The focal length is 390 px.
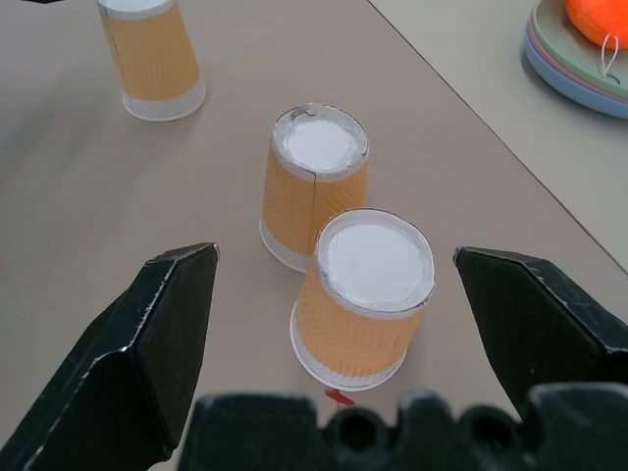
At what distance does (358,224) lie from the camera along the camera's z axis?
187 millimetres

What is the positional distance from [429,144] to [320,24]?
0.21m

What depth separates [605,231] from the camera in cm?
28.0

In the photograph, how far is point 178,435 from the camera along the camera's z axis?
0.07 metres

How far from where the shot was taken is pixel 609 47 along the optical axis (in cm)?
38.0

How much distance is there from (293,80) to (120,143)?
0.543 feet

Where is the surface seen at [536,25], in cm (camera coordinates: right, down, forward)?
(22.2, -20.6, 37.8)

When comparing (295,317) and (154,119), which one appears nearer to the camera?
(295,317)

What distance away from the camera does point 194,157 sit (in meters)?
0.30

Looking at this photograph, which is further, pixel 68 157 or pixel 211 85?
pixel 211 85

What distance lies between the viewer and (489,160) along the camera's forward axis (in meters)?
0.32

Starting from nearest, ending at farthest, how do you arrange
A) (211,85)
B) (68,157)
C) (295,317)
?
(295,317)
(68,157)
(211,85)

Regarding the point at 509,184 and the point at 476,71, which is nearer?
the point at 509,184

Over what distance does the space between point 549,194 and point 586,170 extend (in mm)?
50

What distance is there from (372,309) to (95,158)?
0.818ft

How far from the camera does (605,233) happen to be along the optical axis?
0.917 ft

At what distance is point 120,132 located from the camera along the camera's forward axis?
0.31 meters

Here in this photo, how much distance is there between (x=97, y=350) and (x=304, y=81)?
351 mm

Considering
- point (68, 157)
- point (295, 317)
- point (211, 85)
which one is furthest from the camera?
point (211, 85)

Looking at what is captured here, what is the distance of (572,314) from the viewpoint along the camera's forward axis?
63mm

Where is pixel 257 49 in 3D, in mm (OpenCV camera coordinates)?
(-53, -189, 394)

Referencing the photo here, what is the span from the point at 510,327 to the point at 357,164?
153 mm

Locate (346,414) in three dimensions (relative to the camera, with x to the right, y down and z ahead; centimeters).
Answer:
(0.5, 2.4, 5.2)
